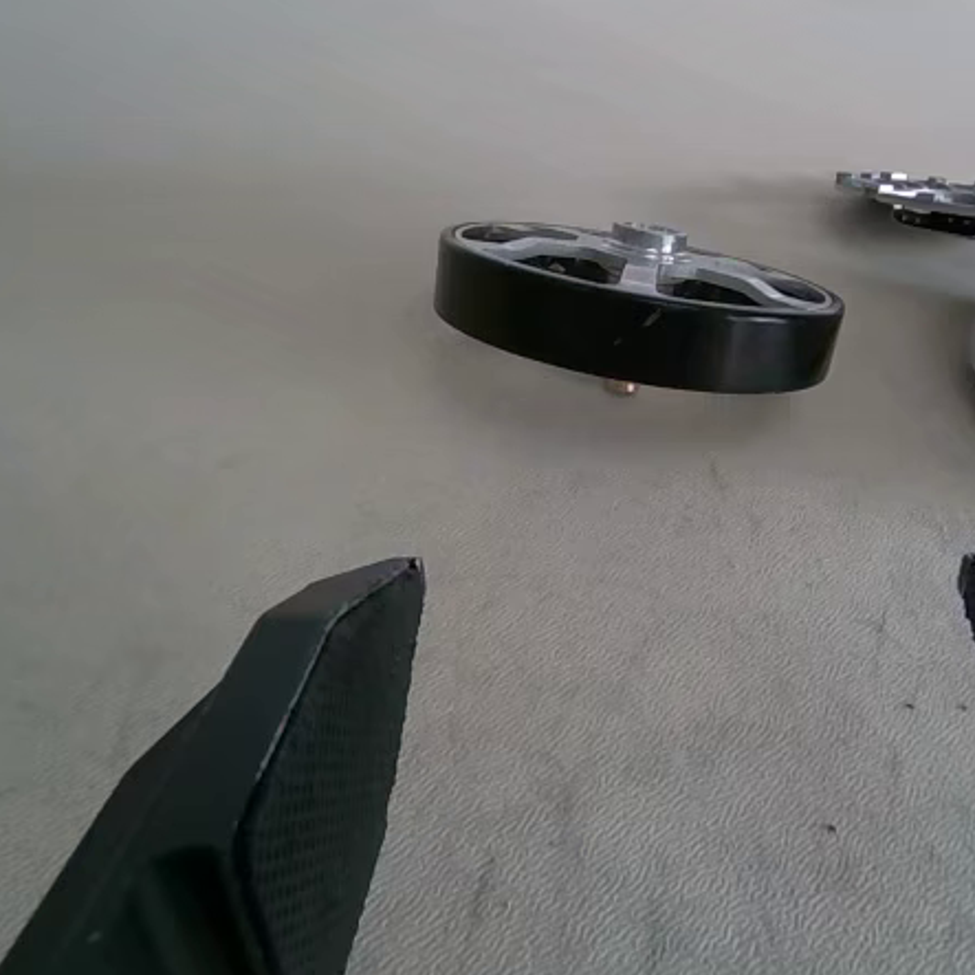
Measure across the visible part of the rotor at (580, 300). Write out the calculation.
Real size ≈ 7.7 cm
Opposite edges: (434, 288), (841, 324)
Size in the image = √((841 - 434)² + (324 - 288)²) = 409 px
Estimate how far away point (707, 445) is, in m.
0.18
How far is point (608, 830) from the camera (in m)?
0.11
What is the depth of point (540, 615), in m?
0.14
